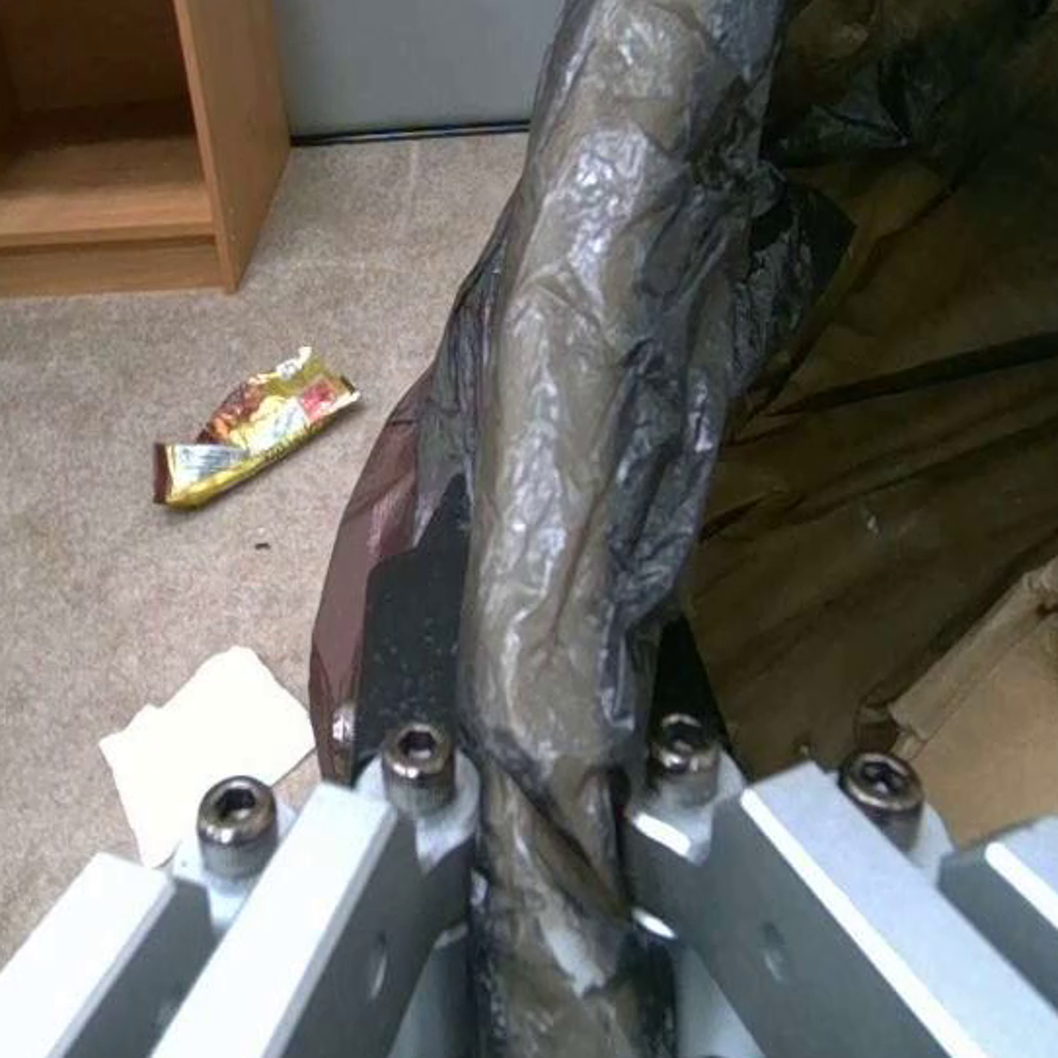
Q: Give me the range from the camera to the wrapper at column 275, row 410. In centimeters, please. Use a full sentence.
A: The wrapper at column 275, row 410 is at a depth of 85.6 centimeters.
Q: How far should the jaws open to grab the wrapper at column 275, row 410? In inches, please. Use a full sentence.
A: The width of the wrapper at column 275, row 410 is 2.9 inches.
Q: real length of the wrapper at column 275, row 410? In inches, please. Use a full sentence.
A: From one end to the other, the wrapper at column 275, row 410 is roughly 7.2 inches.
